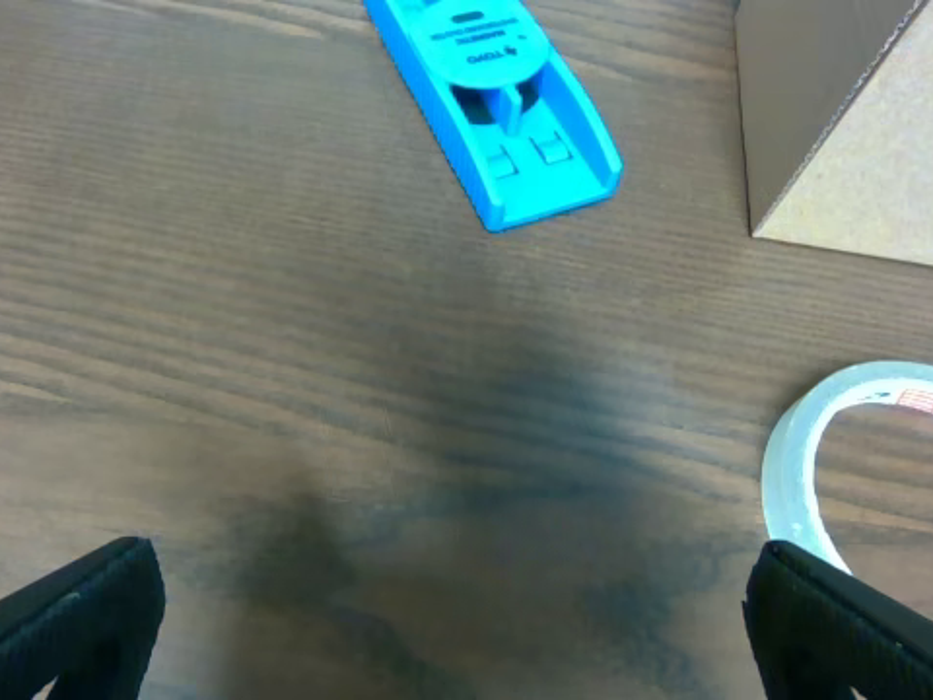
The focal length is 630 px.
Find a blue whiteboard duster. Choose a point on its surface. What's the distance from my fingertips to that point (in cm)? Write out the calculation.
Where the fingertips would meet: pixel (443, 574), depth ≈ 9.5 cm
Blue whiteboard duster: pixel (512, 117), depth ≈ 23.3 cm
Ahead = object depth - fingertip depth = 23.3 - 9.5 = 13.8 cm
Right of the fingertips ≈ 2.4 cm
Down from the fingertips ≈ -12.0 cm
Straight-line distance = √(ahead² + right² + down²) = √(13.8² + 2.4² + (-12.0)²) = 18.4 cm
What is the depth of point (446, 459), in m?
0.185
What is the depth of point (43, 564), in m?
0.166
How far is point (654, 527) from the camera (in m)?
0.178
